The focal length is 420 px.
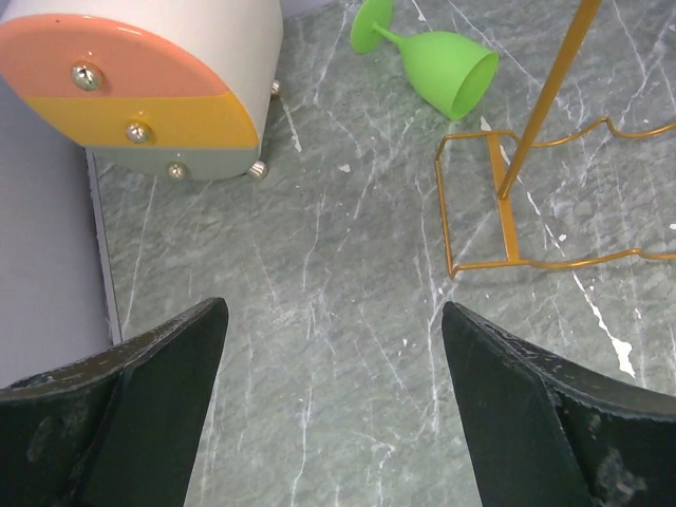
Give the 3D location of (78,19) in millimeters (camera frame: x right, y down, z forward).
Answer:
(-189, -174, 300)

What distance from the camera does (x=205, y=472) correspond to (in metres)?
0.429

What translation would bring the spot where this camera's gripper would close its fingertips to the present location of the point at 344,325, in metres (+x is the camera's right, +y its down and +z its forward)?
(0.007, 0.057, 0.304)

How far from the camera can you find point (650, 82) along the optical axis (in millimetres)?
486

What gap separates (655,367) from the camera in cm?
39.4

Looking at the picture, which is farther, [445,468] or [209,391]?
[445,468]

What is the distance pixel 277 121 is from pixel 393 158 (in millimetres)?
166

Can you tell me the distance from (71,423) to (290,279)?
16.33 inches

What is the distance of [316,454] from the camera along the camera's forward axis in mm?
418

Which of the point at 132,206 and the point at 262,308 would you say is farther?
the point at 132,206

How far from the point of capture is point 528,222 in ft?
1.499

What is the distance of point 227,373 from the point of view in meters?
0.457

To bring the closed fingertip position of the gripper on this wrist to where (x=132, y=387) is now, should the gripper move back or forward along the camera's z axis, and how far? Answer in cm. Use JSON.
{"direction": "back", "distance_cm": 6.6}

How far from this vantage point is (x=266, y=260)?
1.612ft

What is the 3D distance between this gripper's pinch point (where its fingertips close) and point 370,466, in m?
0.321

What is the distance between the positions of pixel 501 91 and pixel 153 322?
20.09 inches

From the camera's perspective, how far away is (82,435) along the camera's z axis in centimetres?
6.8

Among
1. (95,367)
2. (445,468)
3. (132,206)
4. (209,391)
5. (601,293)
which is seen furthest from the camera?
(132,206)

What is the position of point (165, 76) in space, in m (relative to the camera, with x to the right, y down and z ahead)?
(-0.143, -0.150, 0.342)

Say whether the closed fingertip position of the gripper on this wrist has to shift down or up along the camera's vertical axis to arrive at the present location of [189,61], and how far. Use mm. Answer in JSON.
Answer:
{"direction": "up", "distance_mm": 173}

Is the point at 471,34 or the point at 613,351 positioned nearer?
the point at 613,351

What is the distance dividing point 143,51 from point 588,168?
46.4cm

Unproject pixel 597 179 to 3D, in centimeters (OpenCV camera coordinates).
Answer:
(29.2, -8.7, 46.0)

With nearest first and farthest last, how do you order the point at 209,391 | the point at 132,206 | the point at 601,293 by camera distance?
the point at 209,391, the point at 601,293, the point at 132,206

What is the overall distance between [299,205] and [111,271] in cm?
25.4

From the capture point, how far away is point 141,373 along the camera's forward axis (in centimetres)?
8.7

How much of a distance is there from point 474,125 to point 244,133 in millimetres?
280
